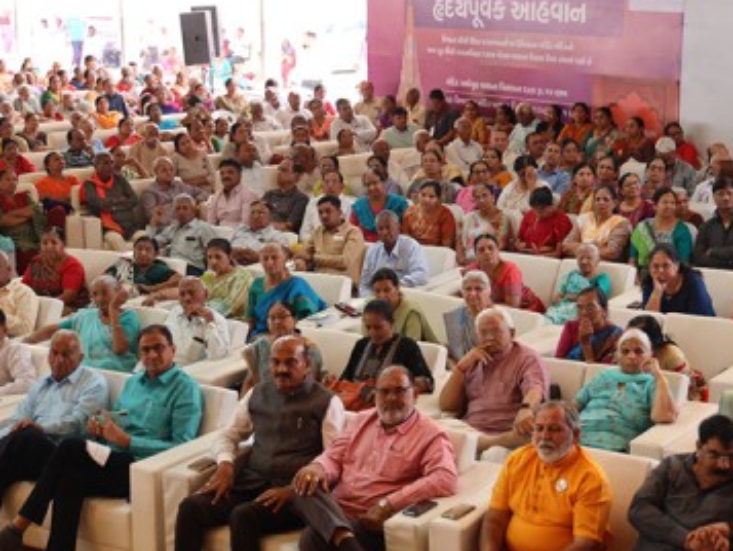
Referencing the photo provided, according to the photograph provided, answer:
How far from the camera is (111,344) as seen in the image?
7.12m

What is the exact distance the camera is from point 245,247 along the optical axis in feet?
30.4

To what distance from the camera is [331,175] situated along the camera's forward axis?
10440 mm

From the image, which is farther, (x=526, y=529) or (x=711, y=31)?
(x=711, y=31)

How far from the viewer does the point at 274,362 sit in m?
5.59

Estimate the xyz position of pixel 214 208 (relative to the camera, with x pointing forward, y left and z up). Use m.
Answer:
(10.70, 1.09, 0.48)

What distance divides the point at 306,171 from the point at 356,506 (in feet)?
21.1

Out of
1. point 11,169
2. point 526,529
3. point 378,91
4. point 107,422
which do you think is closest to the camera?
point 526,529

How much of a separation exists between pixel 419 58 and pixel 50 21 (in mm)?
9824

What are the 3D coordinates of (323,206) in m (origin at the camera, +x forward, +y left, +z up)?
(8.97, 0.26, 0.41)

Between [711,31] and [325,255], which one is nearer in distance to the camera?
[325,255]

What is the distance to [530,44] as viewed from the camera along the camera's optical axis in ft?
44.5

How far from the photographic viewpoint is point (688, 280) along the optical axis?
284 inches

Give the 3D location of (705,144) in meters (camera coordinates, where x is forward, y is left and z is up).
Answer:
(12.13, -2.79, 1.07)

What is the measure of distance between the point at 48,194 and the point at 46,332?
3949mm

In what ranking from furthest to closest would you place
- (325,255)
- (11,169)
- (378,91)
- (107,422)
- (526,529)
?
(378,91), (11,169), (325,255), (107,422), (526,529)

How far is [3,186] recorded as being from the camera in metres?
10.6

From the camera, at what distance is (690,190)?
10.9 metres

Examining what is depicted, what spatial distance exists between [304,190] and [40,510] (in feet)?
19.6

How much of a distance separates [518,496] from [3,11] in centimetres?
2102

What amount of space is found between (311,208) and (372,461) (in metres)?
4.59

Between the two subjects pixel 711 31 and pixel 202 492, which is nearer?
pixel 202 492

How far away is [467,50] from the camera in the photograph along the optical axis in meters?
14.3
